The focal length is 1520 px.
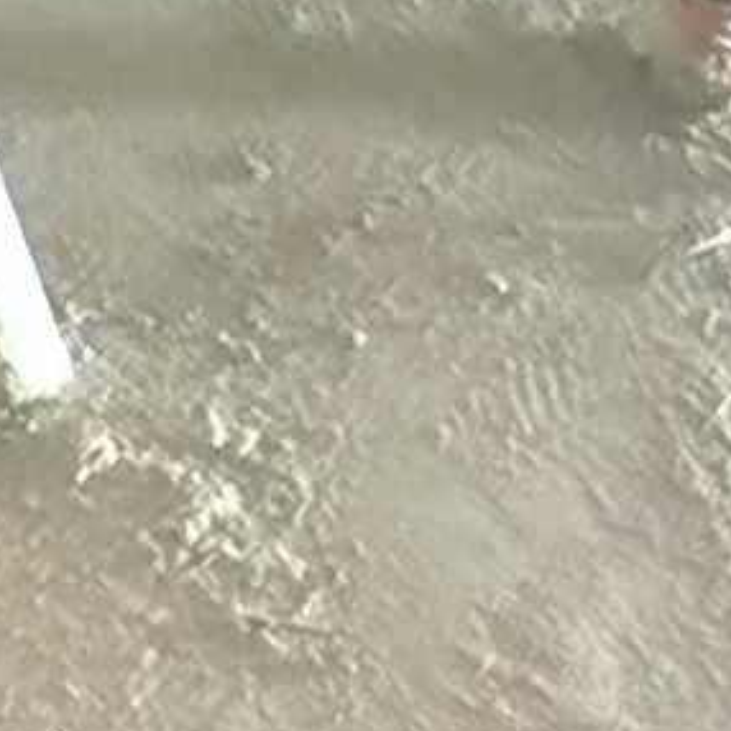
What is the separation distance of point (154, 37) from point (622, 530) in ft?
1.379

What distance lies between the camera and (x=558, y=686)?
2.131 ft

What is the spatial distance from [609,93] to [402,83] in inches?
4.80

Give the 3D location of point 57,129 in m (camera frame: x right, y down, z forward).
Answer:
(-0.175, -0.134, 0.871)

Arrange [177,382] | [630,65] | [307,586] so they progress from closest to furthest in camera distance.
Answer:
[307,586], [177,382], [630,65]

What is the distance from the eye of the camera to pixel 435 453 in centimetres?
72.9

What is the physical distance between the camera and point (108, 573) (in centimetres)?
69.2

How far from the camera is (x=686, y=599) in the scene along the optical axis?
2.218 ft

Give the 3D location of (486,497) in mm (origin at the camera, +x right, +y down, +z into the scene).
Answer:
(57, 62, 714)

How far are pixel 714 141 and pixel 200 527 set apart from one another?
359 mm

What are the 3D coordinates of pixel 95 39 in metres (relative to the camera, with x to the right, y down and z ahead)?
(-0.159, -0.192, 0.907)

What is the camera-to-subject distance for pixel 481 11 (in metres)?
0.929

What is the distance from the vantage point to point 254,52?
90.5 cm

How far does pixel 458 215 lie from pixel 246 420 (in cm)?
17.5

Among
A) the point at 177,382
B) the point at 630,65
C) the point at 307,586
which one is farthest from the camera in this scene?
the point at 630,65

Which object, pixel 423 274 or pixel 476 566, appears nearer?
pixel 476 566

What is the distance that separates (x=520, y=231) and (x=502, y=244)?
0.53 inches

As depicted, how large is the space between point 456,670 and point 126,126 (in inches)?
15.29

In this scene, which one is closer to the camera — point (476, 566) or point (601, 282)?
point (476, 566)

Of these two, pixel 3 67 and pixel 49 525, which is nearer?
pixel 49 525

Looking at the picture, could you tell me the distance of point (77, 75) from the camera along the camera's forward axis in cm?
89.1

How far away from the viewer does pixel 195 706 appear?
2.132ft

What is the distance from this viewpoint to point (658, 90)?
0.854 m
